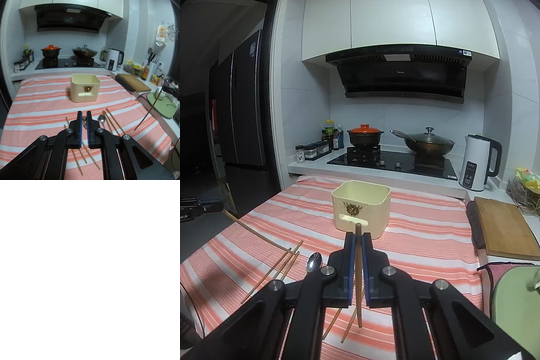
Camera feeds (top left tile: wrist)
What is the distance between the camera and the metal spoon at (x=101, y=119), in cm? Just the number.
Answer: 39.2
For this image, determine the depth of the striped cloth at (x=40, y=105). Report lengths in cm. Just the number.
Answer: 41.3
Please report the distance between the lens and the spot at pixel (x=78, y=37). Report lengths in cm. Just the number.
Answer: 110.3
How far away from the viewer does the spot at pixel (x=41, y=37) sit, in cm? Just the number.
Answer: 90.1
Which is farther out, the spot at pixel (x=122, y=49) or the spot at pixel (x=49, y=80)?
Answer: spot at pixel (x=122, y=49)
